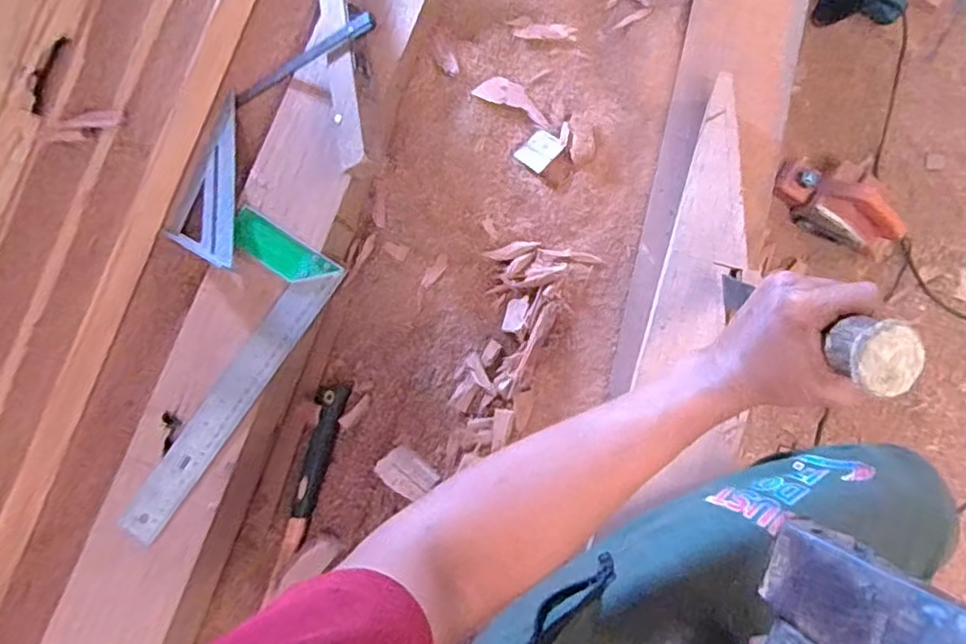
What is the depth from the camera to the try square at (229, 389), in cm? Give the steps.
Edges: (303, 243), (119, 527)
Actual size across the line of sight ≈ 32.1 cm
Size in the image = sqrt((303 - 119)^2 + (527 - 243)^2) = 338 px
Focal length ≈ 630 px
Depth = focal length * actual size / size in the image = 630 * 32.1 / 338 = 59.8 cm
